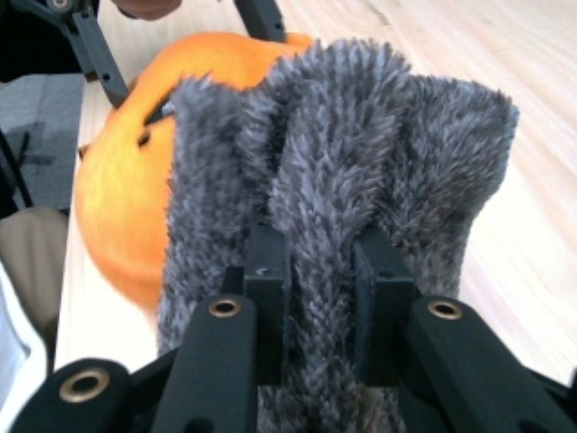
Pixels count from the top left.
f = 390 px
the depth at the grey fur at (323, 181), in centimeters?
About 8.2 cm.
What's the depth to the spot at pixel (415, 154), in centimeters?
About 9.1 cm.
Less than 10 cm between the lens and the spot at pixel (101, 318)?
No.
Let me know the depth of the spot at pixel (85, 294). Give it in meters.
About 0.194 m.
